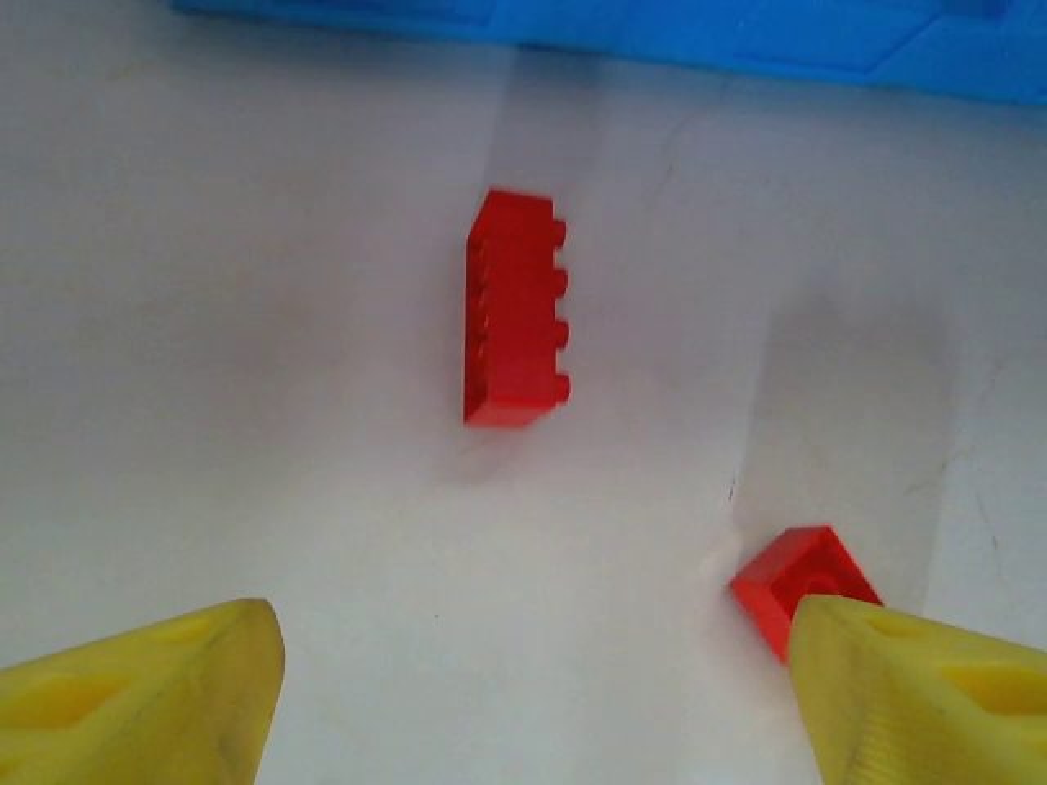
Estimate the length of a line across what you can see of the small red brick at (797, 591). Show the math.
Real span ~ 3.5 cm
Opposite edges: (754, 621), (850, 555)
Apparent span = sqrt((850 - 754)**2 + (621 - 555)**2) = 116 px
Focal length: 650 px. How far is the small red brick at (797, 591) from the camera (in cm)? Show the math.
Distance = focal length * real span / apparent span = 650 * 3.5 / 116 = 19.6 cm
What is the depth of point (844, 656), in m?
0.078
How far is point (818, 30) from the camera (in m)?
0.217
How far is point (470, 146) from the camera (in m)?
0.219
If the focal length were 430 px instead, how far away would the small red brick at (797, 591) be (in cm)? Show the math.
Distance = focal length * real span / apparent span = 430 * 3.5 / 116 = 13.0 cm
